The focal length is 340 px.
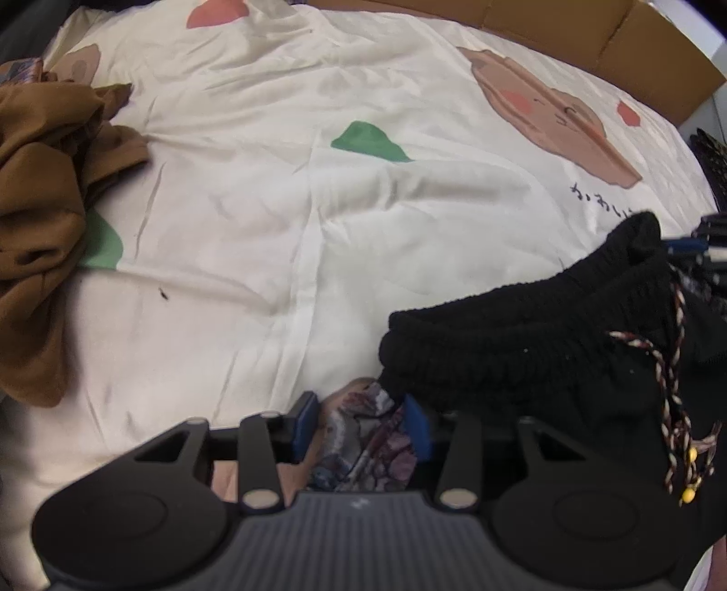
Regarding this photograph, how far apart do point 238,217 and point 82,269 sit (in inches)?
3.97

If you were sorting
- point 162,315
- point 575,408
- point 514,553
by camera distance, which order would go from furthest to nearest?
point 162,315 → point 575,408 → point 514,553

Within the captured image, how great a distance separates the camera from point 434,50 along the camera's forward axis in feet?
0.862

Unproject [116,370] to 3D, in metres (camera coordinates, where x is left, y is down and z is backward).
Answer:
(0.127, 0.025, -0.141)

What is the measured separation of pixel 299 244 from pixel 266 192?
42 mm

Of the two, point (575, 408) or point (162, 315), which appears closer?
point (575, 408)

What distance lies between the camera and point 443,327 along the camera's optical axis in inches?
5.90

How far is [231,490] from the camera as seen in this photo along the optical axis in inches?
5.20

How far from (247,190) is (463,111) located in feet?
0.621

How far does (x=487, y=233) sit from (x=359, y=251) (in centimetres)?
8.4

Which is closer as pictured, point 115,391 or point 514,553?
point 514,553

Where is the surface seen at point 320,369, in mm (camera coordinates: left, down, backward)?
(19, 22, -162)

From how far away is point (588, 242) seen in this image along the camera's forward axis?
210 millimetres

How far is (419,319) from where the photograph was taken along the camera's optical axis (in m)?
0.157

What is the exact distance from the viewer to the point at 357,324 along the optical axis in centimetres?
17.0

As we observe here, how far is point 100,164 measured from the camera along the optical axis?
0.146 meters

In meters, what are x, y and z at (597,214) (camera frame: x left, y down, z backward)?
(-0.199, -0.091, -0.222)

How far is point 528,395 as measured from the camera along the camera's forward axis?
0.141 metres

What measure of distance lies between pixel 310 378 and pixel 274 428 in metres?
0.062

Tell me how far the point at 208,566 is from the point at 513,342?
0.468 feet

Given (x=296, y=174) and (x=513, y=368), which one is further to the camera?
(x=296, y=174)

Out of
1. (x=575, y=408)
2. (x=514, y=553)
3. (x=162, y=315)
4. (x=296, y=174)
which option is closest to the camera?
(x=514, y=553)

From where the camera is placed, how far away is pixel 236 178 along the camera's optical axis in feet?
0.605
